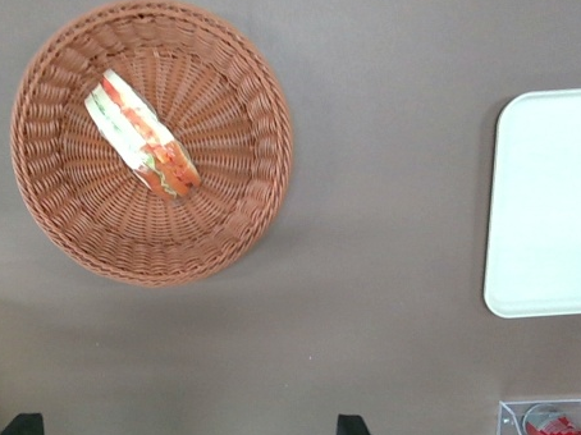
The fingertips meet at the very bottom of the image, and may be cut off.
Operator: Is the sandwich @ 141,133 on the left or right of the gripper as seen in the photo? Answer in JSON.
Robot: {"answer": "left"}
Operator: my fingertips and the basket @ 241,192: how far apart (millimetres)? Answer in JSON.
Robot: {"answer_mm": 428}
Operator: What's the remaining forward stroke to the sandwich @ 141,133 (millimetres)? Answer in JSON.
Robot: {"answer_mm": 365}
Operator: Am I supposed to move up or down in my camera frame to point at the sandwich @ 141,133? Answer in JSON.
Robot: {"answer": "up"}
